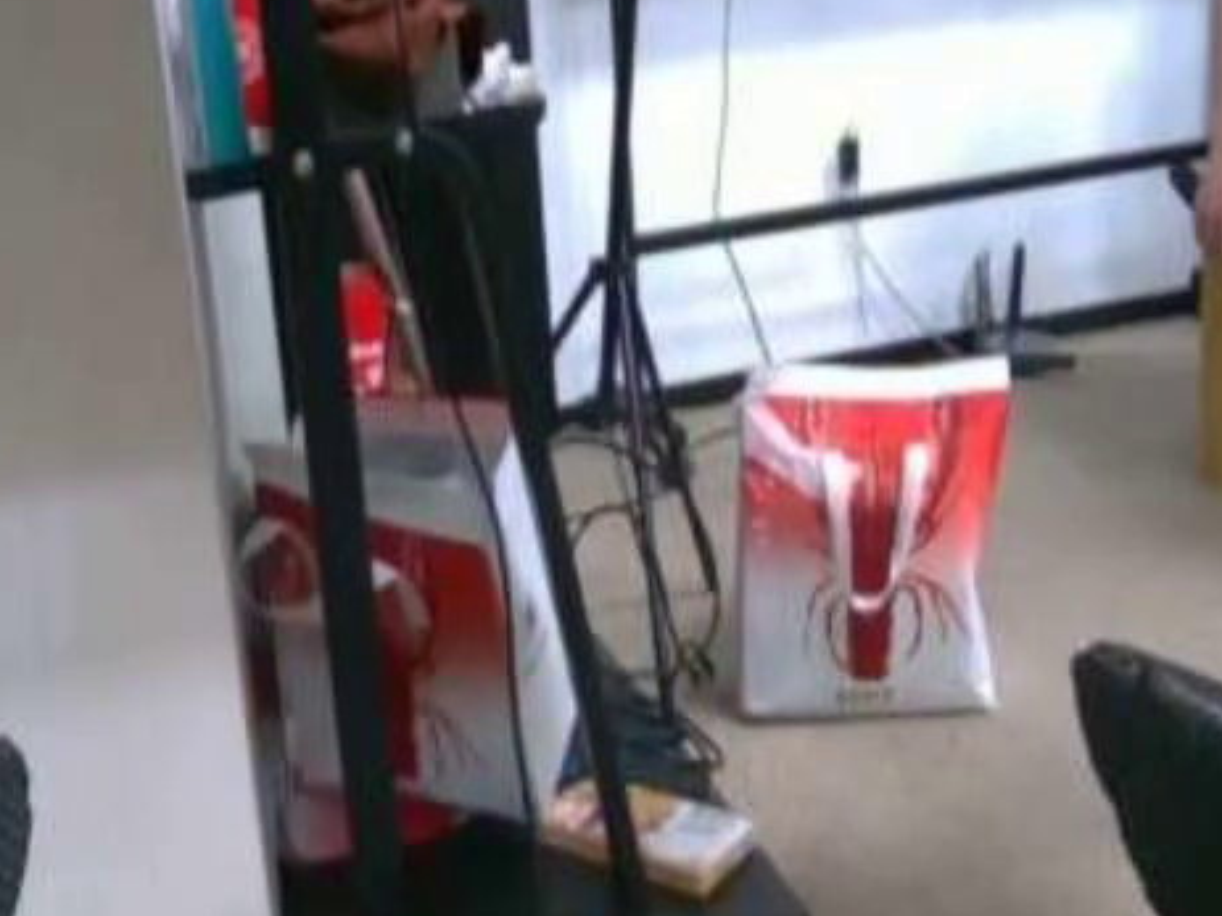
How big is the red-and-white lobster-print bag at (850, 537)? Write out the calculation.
True size ≈ 26.6 cm
Edge pixels: (740, 537), (985, 537)
Size in the image = 985 - 740 = 245 px
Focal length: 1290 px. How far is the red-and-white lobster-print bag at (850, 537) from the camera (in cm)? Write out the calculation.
Distance = focal length · true size / size in the image = 1290 · 26.6 / 245 = 140.1 cm
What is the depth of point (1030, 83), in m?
3.048
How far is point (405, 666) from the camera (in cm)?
110.7
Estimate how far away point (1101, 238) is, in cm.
309.7
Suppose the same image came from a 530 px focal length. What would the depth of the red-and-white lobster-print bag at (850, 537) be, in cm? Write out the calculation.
Distance = focal length · true size / size in the image = 530 · 26.6 / 245 = 57.5 cm
